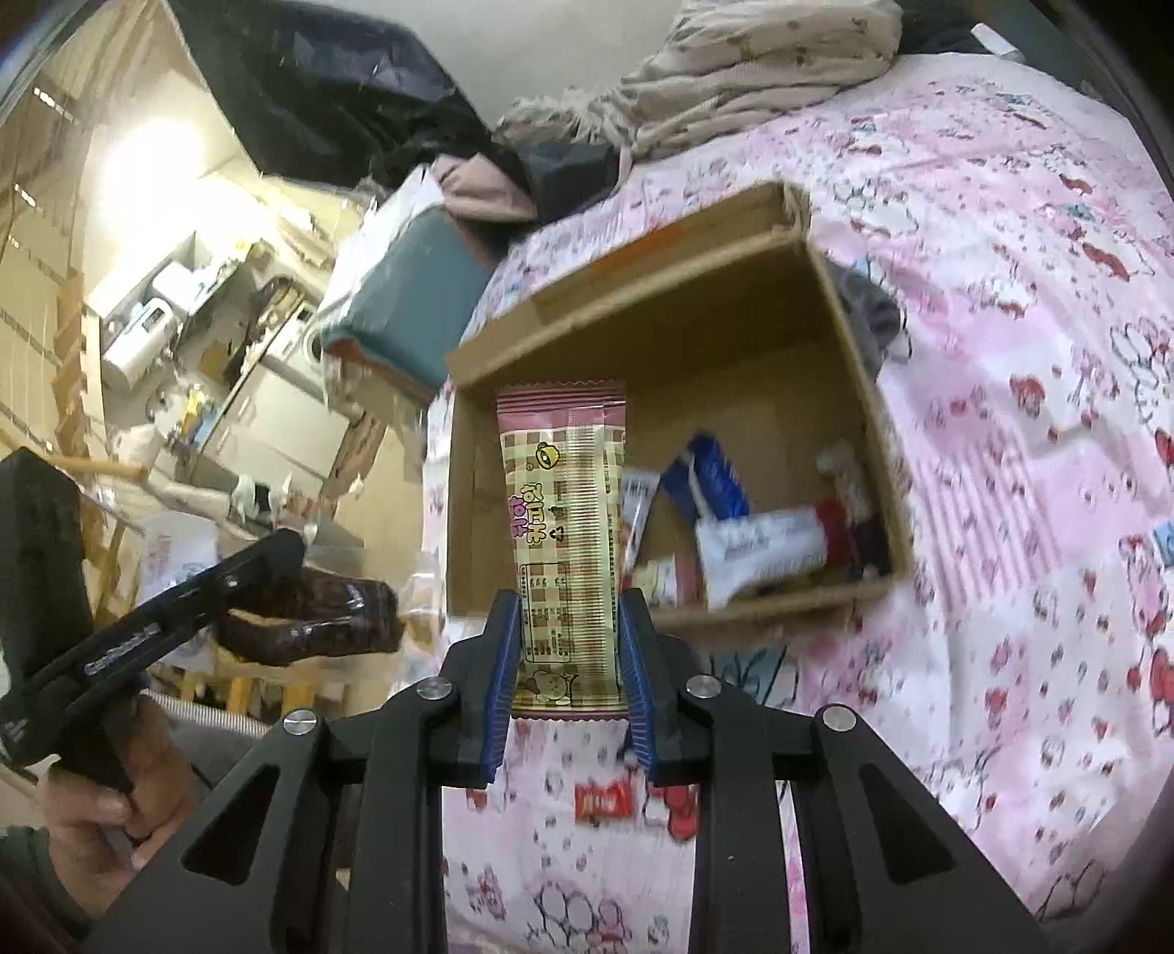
Query: Is it true that the white wrapper is anywhere but the left half of the image?
Result: Yes
Query: Suppose the white wrapper leans over sideways onto the checked bar. Which side of the white wrapper should be propped, right or left, camera's view?
Result: Left
Query: Stretching a string straight from the camera to each, which of the checked bar or the white wrapper needs less string?
Result: The checked bar
